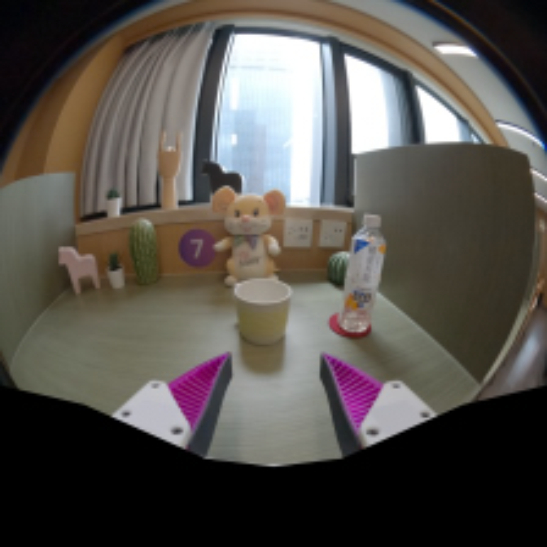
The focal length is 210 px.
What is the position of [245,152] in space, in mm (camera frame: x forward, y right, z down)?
(1093, -166, -696)

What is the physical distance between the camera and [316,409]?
0.741 feet

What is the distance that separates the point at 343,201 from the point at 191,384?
48.74 inches

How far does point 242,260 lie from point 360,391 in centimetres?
47.8

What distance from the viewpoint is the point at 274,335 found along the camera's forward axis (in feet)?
1.13

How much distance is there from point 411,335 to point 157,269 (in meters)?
0.67

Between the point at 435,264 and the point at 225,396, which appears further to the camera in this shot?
the point at 435,264

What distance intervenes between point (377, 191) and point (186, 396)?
0.60m

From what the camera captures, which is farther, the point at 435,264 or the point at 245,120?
the point at 245,120

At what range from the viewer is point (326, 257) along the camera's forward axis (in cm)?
68.5

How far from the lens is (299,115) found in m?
1.06

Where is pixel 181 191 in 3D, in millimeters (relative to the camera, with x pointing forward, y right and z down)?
(828, -404, -355)

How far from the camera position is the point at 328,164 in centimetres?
113.7

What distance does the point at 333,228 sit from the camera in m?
0.65

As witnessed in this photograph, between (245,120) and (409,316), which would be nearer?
(409,316)

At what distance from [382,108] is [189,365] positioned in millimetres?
1792

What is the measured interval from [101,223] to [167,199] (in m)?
0.26

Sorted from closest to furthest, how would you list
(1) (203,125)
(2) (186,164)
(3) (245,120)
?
(2) (186,164) < (1) (203,125) < (3) (245,120)

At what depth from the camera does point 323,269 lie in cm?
69.9

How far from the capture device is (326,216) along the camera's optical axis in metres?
0.64

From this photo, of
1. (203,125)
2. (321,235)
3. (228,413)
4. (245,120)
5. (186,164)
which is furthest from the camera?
(245,120)

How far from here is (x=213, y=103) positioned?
2.724ft

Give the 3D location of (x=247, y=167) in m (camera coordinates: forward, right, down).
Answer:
(1.129, -0.152, -0.612)
